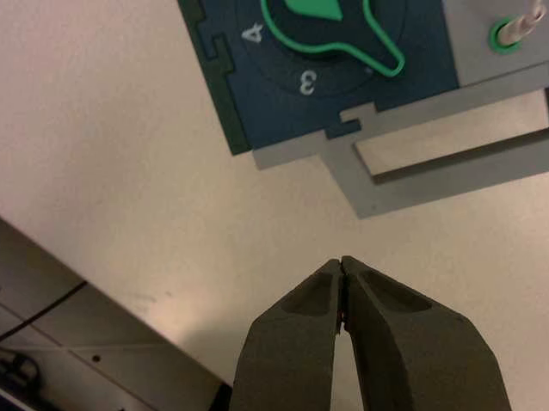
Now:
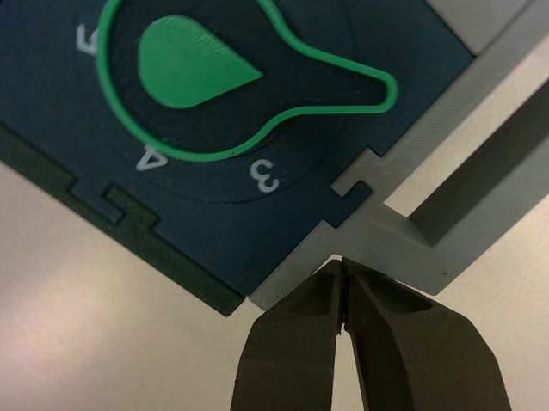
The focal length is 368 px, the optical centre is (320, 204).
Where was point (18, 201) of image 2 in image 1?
[169, 115]
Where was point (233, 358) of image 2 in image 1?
[338, 237]
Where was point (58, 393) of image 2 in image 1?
[202, 279]
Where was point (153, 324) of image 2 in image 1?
[271, 210]
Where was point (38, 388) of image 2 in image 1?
[187, 275]
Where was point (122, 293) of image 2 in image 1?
[245, 184]
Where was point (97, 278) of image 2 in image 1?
[226, 172]
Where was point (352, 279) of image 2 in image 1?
on the gripper
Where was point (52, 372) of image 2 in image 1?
[196, 261]
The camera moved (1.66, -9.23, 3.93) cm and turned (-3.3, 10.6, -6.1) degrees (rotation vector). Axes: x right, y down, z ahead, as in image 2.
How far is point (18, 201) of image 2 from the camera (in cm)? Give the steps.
In image 1: (169, 115)
Lens distortion: small
Without the rotation = (169, 115) rotated by (3.3, -10.6, 6.1) degrees = (92, 61)
Parallax in y = 61 − 201 = -140 px
Pixels from centre = 61 − 204 = -143 px
Depth = (focal length × move down − pixels from centre × move ahead) ÷ parallax = (368 × (-9.23) − (-143) × 3.93) ÷ (-140) = (-3396.64 − (-561.99)) ÷ (-140) = -2834.65 ÷ (-140) = 20.2 cm
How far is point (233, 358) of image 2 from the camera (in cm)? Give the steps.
In image 1: (338, 237)
Lens distortion: small
Without the rotation = (338, 237) rotated by (3.3, -10.6, 6.1) degrees = (267, 214)
Parallax in y = 214 − 358 = -144 px
Pixels from centre = 214 − 204 = 10 px
Depth = (focal length × move down − pixels from centre × move ahead) ÷ parallax = (368 × (-9.23) − 10 × 3.93) ÷ (-144) = (-3396.64 − 39.3) ÷ (-144) = -3435.94 ÷ (-144) = 23.9 cm
